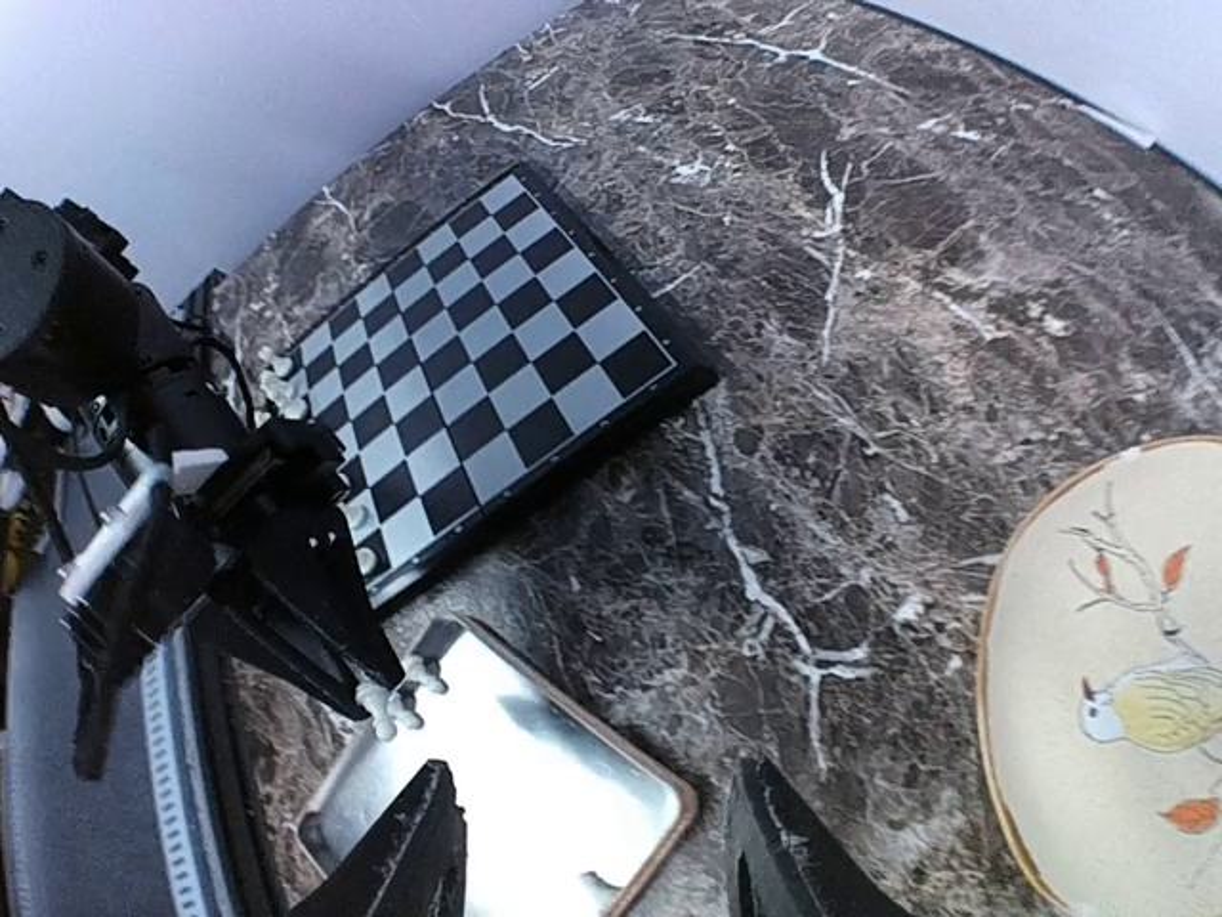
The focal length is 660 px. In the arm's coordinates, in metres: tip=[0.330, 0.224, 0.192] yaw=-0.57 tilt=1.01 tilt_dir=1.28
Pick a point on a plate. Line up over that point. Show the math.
Plate: at (1100, 644)
Spot straight below the gripper: (775, 784)
Offset right in the picture ~ 0.141 m
Offset up in the picture ~ 0.032 m
Picture right, in the arm's axes = (cos(yaw), sin(yaw)) = (cos(-0.57), sin(-0.57)) = (0.842, -0.540)
Picture up, in the arm's axes = (-sin(yaw), cos(yaw)) = (0.540, 0.842)
Move = offset right * picture right + offset up * picture up = 0.141 * (0.842, -0.540) + 0.032 * (0.540, 0.842) = (0.136, -0.049) m
Target = tip + move = (0.330, 0.224) + (0.136, -0.049) = (0.466, 0.175) m
Distance to move = sqrt(0.136**2 + (-0.049)**2) = 0.145 m
Lined up to begin with (within 0.02 m)? 0.145 >= 0.02, so no
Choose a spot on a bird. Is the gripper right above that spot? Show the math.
Bird: at (1121, 707)
Spot straight below the gripper: (775, 784)
Offset right in the picture ~ 0.145 m
Offset up in the picture ~ 0.005 m
Picture right, in the arm's axes = (cos(yaw), sin(yaw)) = (cos(-0.57), sin(-0.57)) = (0.842, -0.540)
Picture up, in the arm's axes = (-sin(yaw), cos(yaw)) = (0.540, 0.842)
Move = offset right * picture right + offset up * picture up = 0.145 * (0.842, -0.540) + 0.005 * (0.540, 0.842) = (0.125, -0.074) m
Target = tip + move = (0.330, 0.224) + (0.125, -0.074) = (0.455, 0.150) m
Distance to move = sqrt(0.125**2 + (-0.074)**2) = 0.145 m
Lined up (within 0.02 m)? 0.145 >= 0.02, so no
